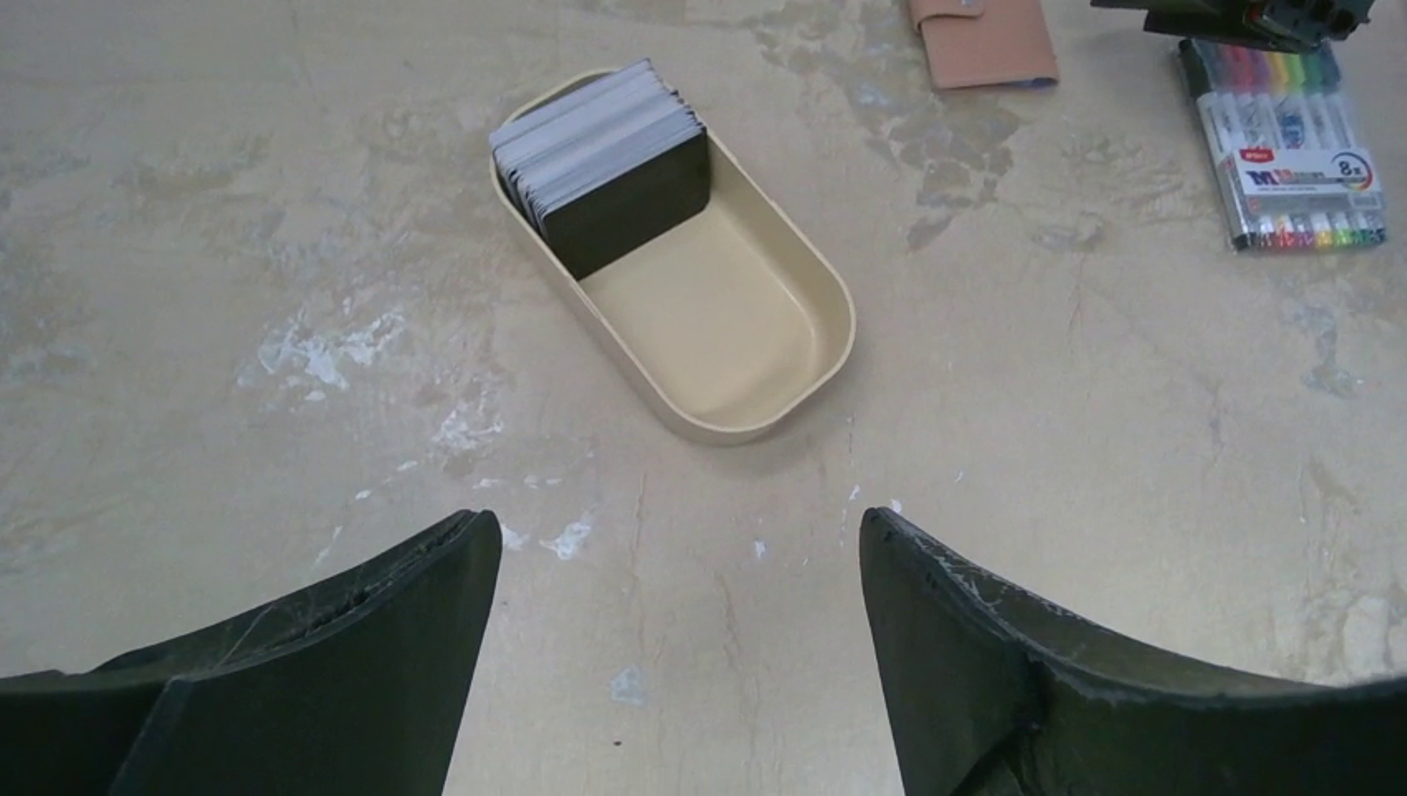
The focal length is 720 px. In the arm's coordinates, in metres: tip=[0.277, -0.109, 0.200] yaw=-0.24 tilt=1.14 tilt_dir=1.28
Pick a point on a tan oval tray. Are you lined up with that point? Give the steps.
Tan oval tray: at (715, 314)
Going straight down, the gripper lands at: (650, 581)
Gap right in the image ~ 0.028 m
Gap up in the image ~ 0.130 m
Image right, in the arm's axes = (cos(yaw), sin(yaw)) = (cos(-0.24), sin(-0.24)) = (0.971, -0.238)
Image up, in the arm's axes = (-sin(yaw), cos(yaw)) = (0.238, 0.971)
Move = gap right * image right + gap up * image up = 0.028 * (0.971, -0.238) + 0.130 * (0.238, 0.971) = (0.058, 0.120) m
Goal = tip + move = (0.277, -0.109) + (0.058, 0.120) = (0.335, 0.011) m
Length of the move = sqrt(0.058**2 + 0.120**2) = 0.133 m
Lined up (within 0.02 m)? 0.133 >= 0.02, so no
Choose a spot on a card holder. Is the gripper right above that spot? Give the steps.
Card holder: at (989, 48)
Going straight down, the gripper lands at: (650, 581)
Gap right in the image ~ 0.185 m
Gap up in the image ~ 0.300 m
Image right, in the arm's axes = (cos(yaw), sin(yaw)) = (cos(-0.24), sin(-0.24)) = (0.971, -0.238)
Image up, in the arm's axes = (-sin(yaw), cos(yaw)) = (0.238, 0.971)
Move = gap right * image right + gap up * image up = 0.185 * (0.971, -0.238) + 0.300 * (0.238, 0.971) = (0.251, 0.247) m
Goal = tip + move = (0.277, -0.109) + (0.251, 0.247) = (0.528, 0.138) m
Length of the move = sqrt(0.251**2 + 0.247**2) = 0.352 m
Lined up (within 0.02 m)? 0.352 >= 0.02, so no
